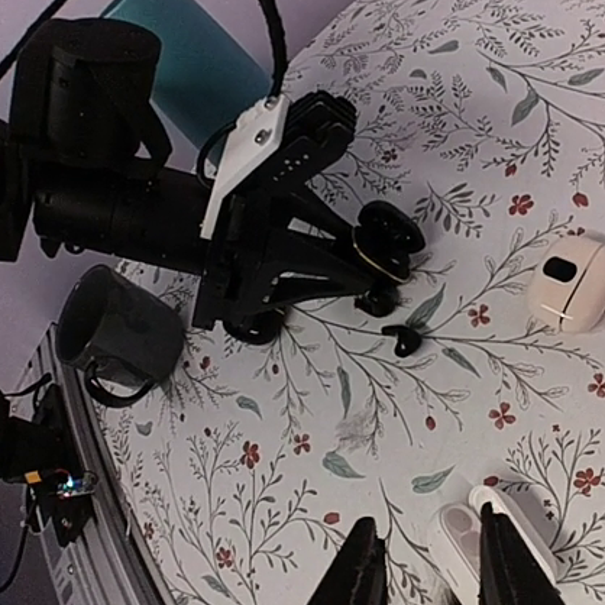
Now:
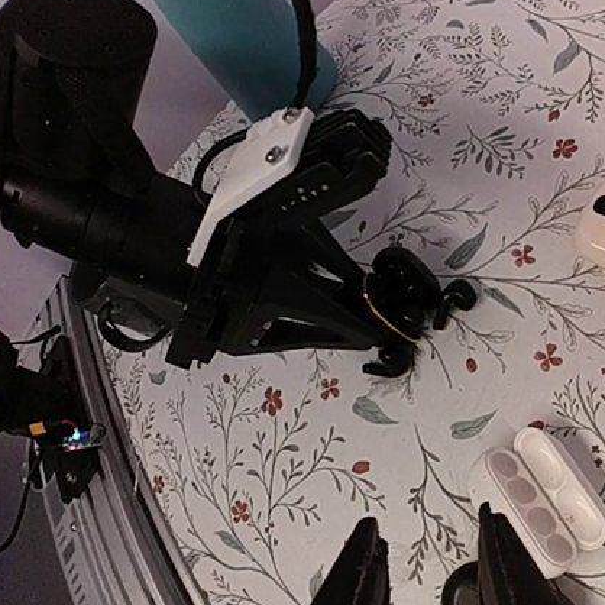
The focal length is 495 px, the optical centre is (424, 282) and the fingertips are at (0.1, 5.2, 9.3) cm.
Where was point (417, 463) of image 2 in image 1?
[382, 515]
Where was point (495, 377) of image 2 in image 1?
[453, 434]
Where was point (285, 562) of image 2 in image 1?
out of view
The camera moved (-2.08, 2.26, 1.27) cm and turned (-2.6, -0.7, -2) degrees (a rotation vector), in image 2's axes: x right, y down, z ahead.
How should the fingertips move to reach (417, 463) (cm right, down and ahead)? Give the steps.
Match in image 1: (382, 515)
Lens distortion: too large to triangulate
Depth by eye ≈ 25.0 cm
Right of the camera ≈ -0.4 cm
Down from the camera ≈ 9.6 cm
From the fingertips = (right, down, depth) - fingertips = (-0.4, 9.6, 25.0) - (0.1, 5.2, 9.3) = (-0.5, 4.4, 15.7) cm
Is that point where the fingertips would close? no
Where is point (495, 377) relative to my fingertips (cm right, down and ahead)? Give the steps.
Match in image 1: (453, 434)
Lens distortion: small
With the camera's turn undone = (453, 434) rotated by (2.6, 0.7, 2) degrees = (454, 411)
Parallax in x = 454 - 495 = -41 px
Pixels from centre = 454 - 424 = 30 px
Depth = (focal length × move right - pixels from centre × move ahead) / parallax = (495 × (-2.08) - 30 × 1.27) / (-41) = (-1029.6 - 38.1) / (-41) = -1067.7 / (-41) = 26.0 cm
Right of the camera = (x - centre x) × depth / focal length = (495 - 424) × 26.0 / 495 = 3.7 cm
Down from the camera = (y - centre y) × depth / focal length = (377 - 282) × 26.0 / 495 = 5.0 cm
From the fingertips = (right, down, depth) - fingertips = (3.7, 5.0, 26.0) - (0.1, 5.2, 9.3) = (3.6, -0.2, 16.7) cm
Is that point where the fingertips would close? no
